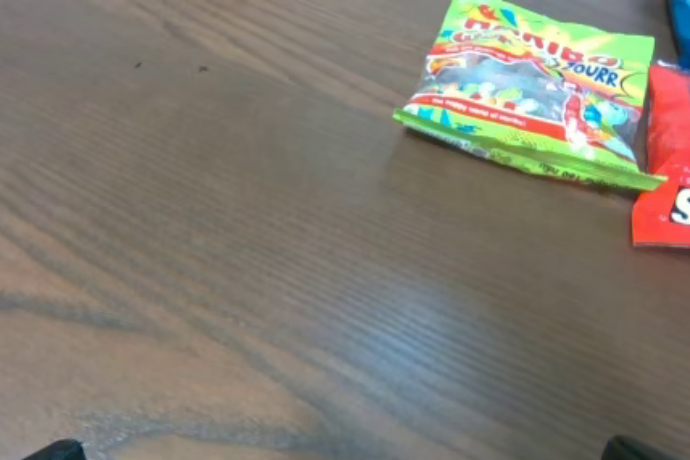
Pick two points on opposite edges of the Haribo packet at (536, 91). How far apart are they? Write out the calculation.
True size: about 13.0 cm
Endpoints: (426, 64), (640, 117)
Apparent size = sqrt((640 - 426)^2 + (117 - 64)^2) = 220 px
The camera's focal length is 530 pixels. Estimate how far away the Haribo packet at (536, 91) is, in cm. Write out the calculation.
Depth = focal length * true size / apparent size = 530 * 13.0 / 220 = 31.3 cm
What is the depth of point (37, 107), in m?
0.28
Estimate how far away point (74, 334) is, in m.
0.21
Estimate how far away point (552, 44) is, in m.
0.35
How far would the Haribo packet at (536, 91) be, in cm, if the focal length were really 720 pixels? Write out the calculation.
Depth = focal length * true size / apparent size = 720 * 13.0 / 220 = 42.5 cm
